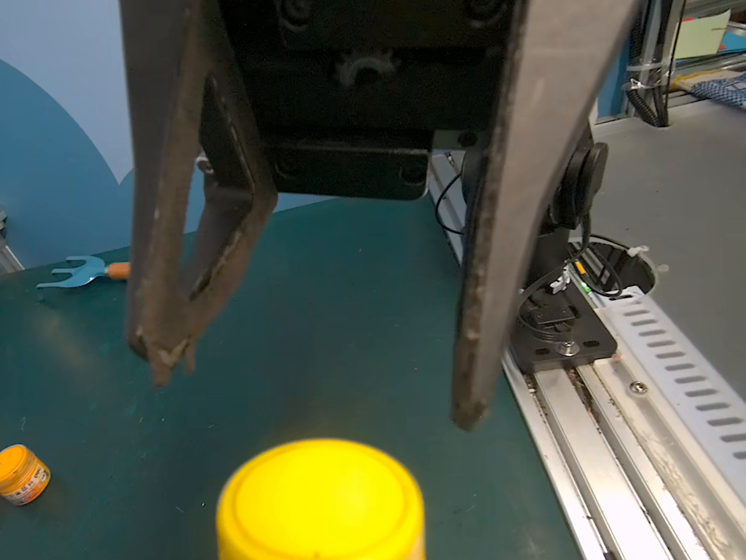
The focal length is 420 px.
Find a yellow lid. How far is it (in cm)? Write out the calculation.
Pixel: (321, 507)
Endpoints: (217, 520), (423, 520)
Apparent span = 423 - 217 = 206 px
Physical span ≈ 3.3 cm
Depth = focal length * physical span / apparent span = 420 * 3.3 / 206 = 6.7 cm
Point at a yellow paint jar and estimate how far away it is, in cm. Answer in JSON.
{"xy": [17, 476], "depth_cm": 31.8}
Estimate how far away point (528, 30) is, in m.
0.076
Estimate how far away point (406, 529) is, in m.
0.064
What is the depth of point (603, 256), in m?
0.352
